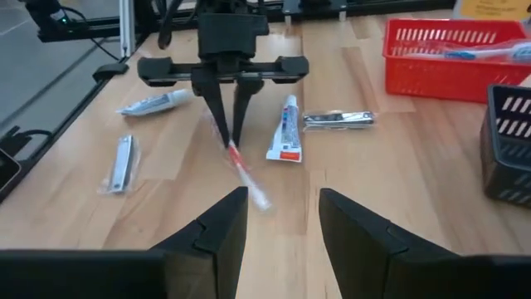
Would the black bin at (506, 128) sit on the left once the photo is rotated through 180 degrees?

Yes

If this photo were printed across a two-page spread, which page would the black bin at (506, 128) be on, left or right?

Right

